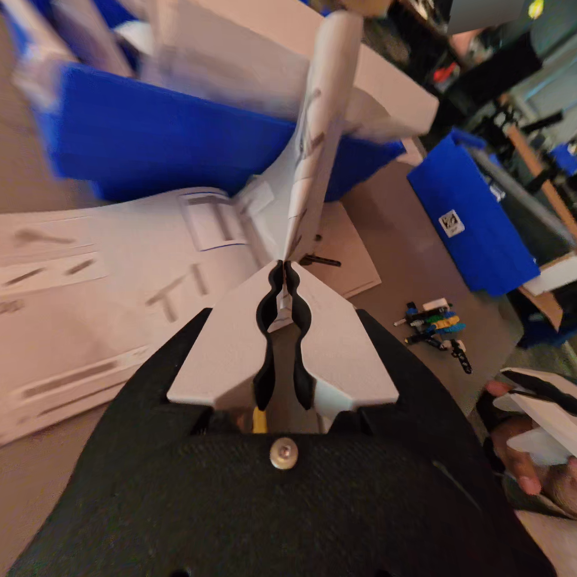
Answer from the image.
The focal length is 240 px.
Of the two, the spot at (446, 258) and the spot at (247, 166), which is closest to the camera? spot at (247, 166)
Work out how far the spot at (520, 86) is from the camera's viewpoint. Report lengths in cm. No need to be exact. 475
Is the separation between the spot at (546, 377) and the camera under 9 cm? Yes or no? no
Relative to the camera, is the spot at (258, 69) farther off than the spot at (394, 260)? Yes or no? no
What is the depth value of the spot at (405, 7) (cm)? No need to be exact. 163
